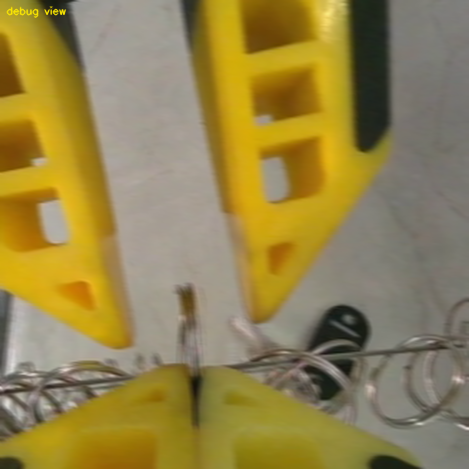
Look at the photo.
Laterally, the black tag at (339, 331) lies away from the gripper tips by 7.0 cm right.
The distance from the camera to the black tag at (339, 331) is 26.4 cm.
